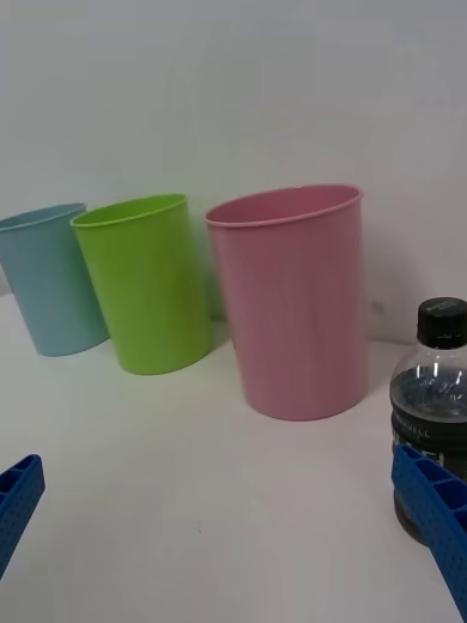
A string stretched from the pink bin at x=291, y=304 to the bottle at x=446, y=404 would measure 18.5 cm.
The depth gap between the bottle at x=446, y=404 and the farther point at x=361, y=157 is 26.1 cm.
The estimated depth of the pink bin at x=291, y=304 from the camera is 44.9 cm.
